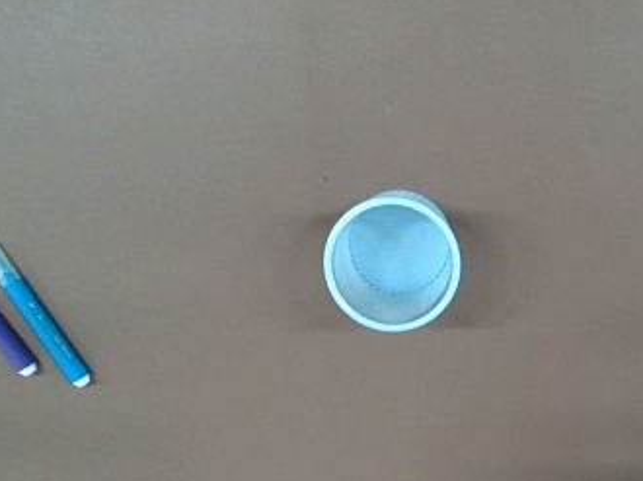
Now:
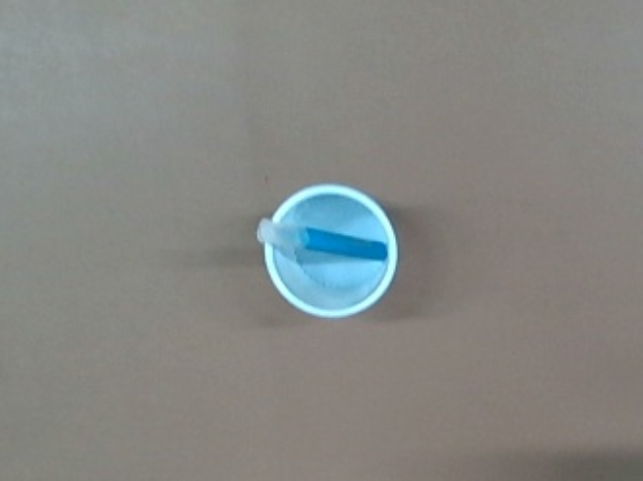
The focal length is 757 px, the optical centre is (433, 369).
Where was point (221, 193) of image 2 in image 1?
[278, 192]
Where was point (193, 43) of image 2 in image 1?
[256, 35]
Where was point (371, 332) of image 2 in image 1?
[428, 340]
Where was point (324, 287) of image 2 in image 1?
[383, 299]
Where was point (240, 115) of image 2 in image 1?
[301, 112]
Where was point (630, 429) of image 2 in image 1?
out of view
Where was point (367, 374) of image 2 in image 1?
[419, 382]
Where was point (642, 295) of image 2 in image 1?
out of view
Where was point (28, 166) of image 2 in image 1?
[82, 156]
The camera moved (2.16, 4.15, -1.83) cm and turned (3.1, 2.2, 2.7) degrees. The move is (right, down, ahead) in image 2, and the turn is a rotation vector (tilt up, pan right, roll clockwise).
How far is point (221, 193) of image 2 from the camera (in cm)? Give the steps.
Match in image 1: (278, 192)
Lens distortion: small
Without the rotation = (278, 192) rotated by (-3.1, -2.2, -2.7) degrees = (242, 241)
Parallax in y = 241 - 193 = 48 px
Pixels from centre = 241 - 369 = -128 px
Depth = (focal length * move down - pixels from centre * move ahead) / parallax = (757 * 4.15 - (-128) * (-1.83)) / 48 = (3141.55 - 234.24) / 48 = 2907.31 / 48 = 60.6 cm
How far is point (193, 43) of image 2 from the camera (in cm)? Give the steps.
Match in image 1: (256, 35)
Lens distortion: small
Without the rotation = (256, 35) rotated by (-3.1, -2.2, -2.7) degrees = (215, 89)
Parallax in y = 89 - 43 = 46 px
Pixels from centre = 89 - 369 = -280 px
Depth = (focal length * move down - pixels from centre * move ahead) / parallax = (757 * 4.15 - (-280) * (-1.83)) / 46 = (3141.55 - 512.4) / 46 = 2629.15 / 46 = 57.2 cm
